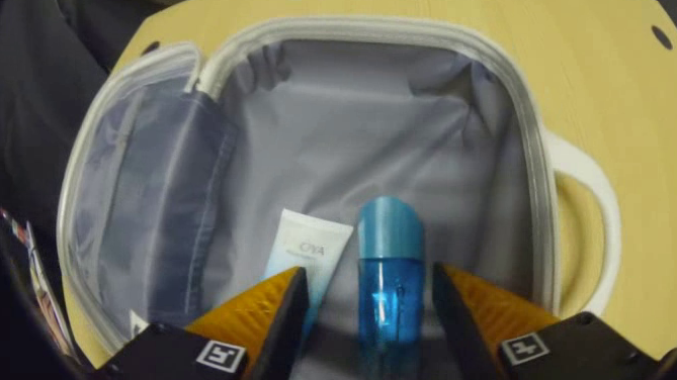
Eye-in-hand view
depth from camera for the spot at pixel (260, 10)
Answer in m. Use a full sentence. The spot at pixel (260, 10) has a depth from the camera of 0.341 meters.
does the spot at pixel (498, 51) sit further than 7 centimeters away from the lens Yes.
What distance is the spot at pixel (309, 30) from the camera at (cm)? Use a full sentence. The spot at pixel (309, 30) lies at roughly 19.9 centimeters from the camera.
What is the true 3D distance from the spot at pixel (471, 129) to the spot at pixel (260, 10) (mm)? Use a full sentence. The direct distance between the spot at pixel (471, 129) and the spot at pixel (260, 10) works out to 321 millimeters.
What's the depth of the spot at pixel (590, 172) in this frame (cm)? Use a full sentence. The spot at pixel (590, 172) is at a depth of 14.0 centimeters.
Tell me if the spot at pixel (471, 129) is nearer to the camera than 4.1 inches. No.
